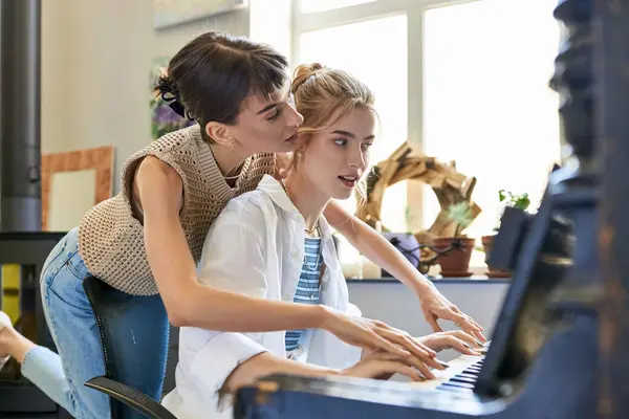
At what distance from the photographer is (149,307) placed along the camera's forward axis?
1.35 meters

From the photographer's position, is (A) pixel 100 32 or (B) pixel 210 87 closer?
(B) pixel 210 87

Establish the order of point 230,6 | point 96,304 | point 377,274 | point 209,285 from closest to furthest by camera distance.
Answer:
point 209,285 → point 96,304 → point 377,274 → point 230,6

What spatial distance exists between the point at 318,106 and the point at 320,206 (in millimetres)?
199

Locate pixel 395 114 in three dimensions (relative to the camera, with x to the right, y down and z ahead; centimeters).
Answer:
(34, -39, 283)

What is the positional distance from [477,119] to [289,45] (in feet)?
3.06

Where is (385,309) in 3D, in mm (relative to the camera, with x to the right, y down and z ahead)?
(239, 338, 2307)

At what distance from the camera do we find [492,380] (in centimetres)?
41

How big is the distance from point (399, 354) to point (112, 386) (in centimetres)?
57

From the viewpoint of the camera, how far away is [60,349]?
4.99 feet

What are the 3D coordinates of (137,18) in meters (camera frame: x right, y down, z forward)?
(-0.82, -0.89, 3.17)

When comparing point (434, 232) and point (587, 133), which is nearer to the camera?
point (587, 133)

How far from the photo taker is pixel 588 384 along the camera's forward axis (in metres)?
0.29

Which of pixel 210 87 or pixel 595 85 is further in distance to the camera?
pixel 210 87

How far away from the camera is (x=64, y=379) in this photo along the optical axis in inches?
68.9

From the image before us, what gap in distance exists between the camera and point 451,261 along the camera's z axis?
91.4 inches

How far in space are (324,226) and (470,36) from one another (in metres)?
1.57

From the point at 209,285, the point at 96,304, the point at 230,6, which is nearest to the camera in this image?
the point at 209,285

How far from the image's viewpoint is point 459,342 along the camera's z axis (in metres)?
1.04

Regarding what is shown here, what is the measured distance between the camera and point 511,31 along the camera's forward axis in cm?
260

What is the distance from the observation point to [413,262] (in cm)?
229

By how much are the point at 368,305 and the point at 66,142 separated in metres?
1.91

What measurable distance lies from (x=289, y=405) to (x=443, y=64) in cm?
253
